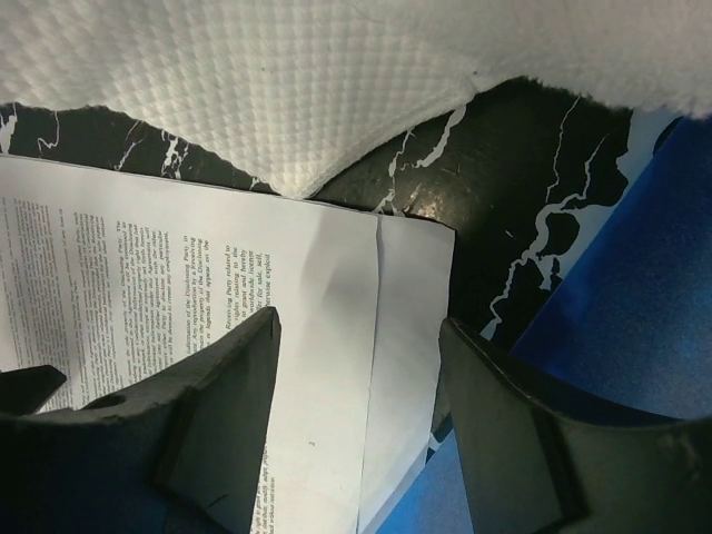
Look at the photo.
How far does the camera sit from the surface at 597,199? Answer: Roughly 12.3 centimeters from the viewpoint.
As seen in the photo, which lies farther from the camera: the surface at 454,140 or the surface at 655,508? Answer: That's the surface at 454,140.
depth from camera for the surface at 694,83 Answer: About 6.9 centimeters from the camera.
